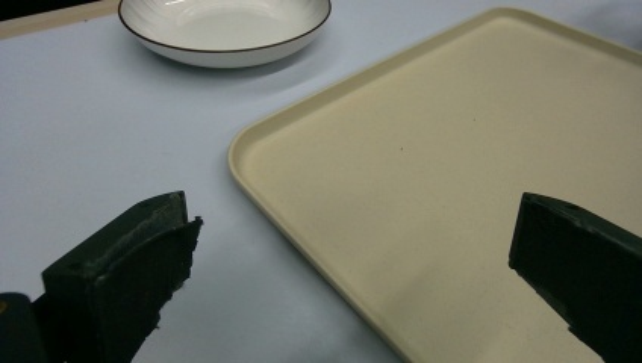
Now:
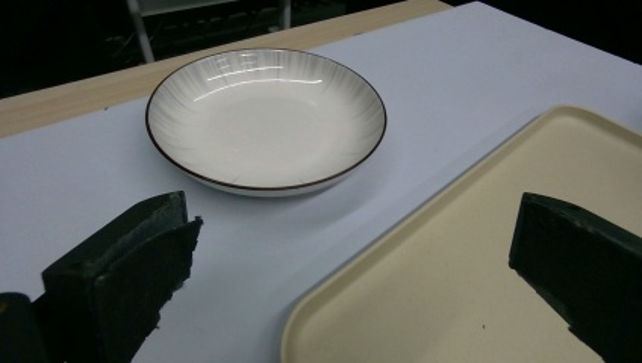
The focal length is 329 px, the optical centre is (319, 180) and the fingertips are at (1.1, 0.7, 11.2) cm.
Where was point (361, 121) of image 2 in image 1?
[308, 7]
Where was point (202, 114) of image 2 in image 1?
[171, 20]
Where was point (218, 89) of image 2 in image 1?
[185, 0]
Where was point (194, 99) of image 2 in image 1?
[162, 4]
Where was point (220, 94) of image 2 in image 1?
[186, 4]
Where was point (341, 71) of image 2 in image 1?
out of view
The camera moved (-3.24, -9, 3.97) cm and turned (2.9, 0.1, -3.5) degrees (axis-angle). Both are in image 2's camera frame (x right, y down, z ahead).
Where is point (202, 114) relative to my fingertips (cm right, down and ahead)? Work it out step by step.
In image 1: (171, 20)
Lens distortion: small
Corrected for the turn = (171, 20) rotated by (-2.9, -0.1, 3.5) degrees = (183, 32)
Disparity in y = 32 − 114 = -82 px
Pixels from centre = 32 − 180 = -148 px
Depth = (focal length × move down − pixels from centre × move ahead) / disparity = (329 × (-9) − (-148) × 3.97) / (-82) = (-2961 − (-587.56)) / (-82) = -2373.44 / (-82) = 28.9 cm
Right of the camera ≈ -10.4 cm
Down from the camera ≈ -5.9 cm
From the fingertips = (right, down, depth) − fingertips = (-10.4, -5.9, 28.9) − (1.1, 0.7, 11.2) = (-11.5, -6.6, 17.7) cm
Between the fingers? no
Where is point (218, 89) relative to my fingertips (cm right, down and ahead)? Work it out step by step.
In image 1: (185, 0)
Lens distortion: small
Corrected for the turn = (185, 0) rotated by (-2.9, -0.1, 3.5) degrees = (198, 13)
Disparity in y = 13 − 89 = -76 px
Pixels from centre = 13 − 180 = -167 px
Depth = (focal length × move down − pixels from centre × move ahead) / disparity = (329 × (-9) − (-167) × 3.97) / (-76) = (-2961 − (-662.99)) / (-76) = -2298.01 / (-76) = 30.2 cm
Right of the camera = (x − centre x) × depth / focal length = (218 − 319) × 30.2 / 329 = -9.3 cm
Down from the camera = (y − centre y) × depth / focal length = (89 − 180) × 30.2 / 329 = -8.4 cm
From the fingertips = (right, down, depth) − fingertips = (-9.3, -8.4, 30.2) − (1.1, 0.7, 11.2) = (-10.4, -9.1, 19.0) cm
Between the fingers? no
